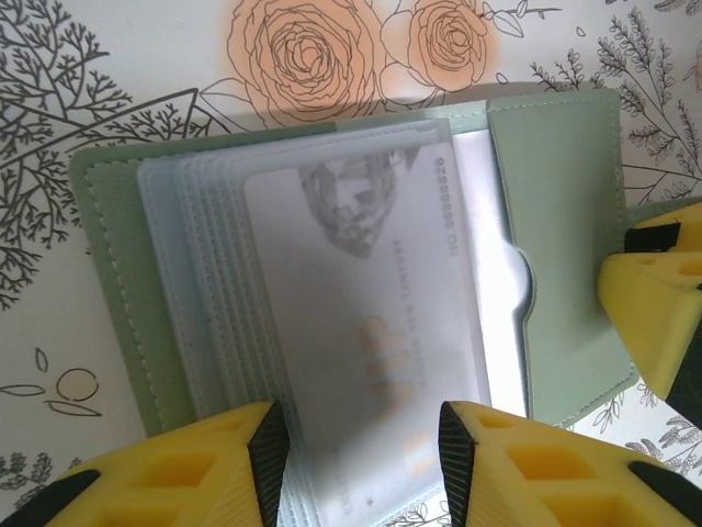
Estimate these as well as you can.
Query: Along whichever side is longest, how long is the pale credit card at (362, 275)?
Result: 9.0 centimetres.
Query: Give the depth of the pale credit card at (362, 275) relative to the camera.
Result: 10.0 centimetres.
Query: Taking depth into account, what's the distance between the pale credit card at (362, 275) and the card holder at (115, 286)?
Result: 5.4 centimetres.
